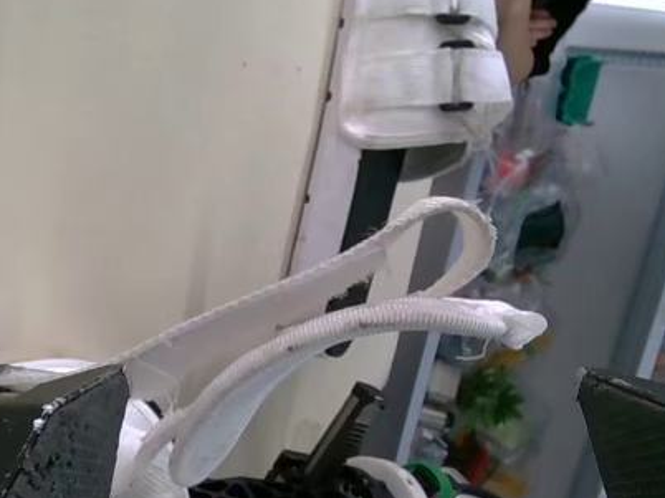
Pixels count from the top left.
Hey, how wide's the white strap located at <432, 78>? 25 millimeters.
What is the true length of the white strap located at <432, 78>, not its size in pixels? 65 millimeters.
